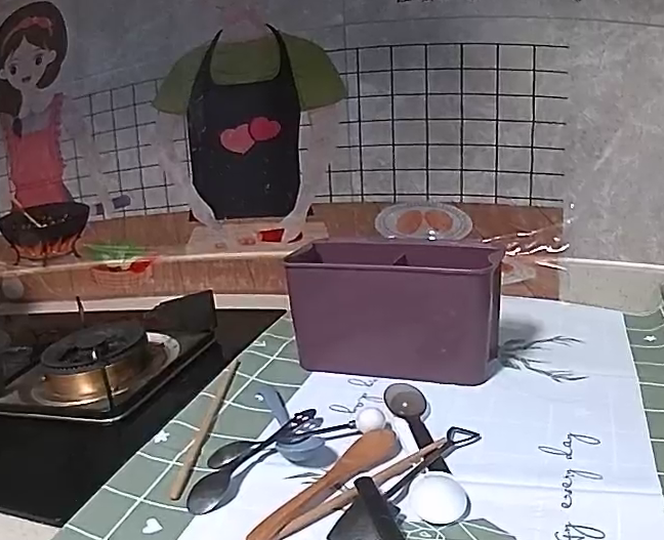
Prompt: What depth would a depth sensor at the camera report for the purple plastic caddy @ [392, 325]?
Response: I'd estimate 0.544 m.

Prompt: Is pixel [538, 360] farther from the camera than pixel [180, 153]? Return a boolean.
Response: false

Prompt: For this image, determine the depth of pixel [490, 313].
Response: The depth is 0.517 m.

Prompt: From the camera's point of view, how much farther is pixel [185, 232] than pixel [120, 359]?
Response: It's 0.285 m deeper.

